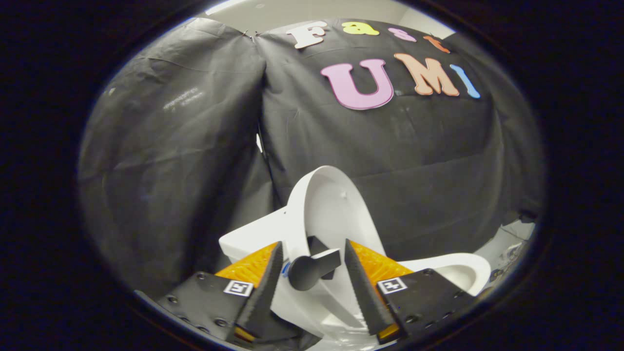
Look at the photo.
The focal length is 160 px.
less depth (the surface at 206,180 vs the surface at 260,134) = The surface at 206,180.
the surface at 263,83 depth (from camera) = 594 mm.
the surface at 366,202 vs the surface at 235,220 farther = The surface at 366,202.
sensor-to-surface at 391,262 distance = 93 mm.
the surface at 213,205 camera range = 371 mm.
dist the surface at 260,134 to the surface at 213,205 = 392 mm.
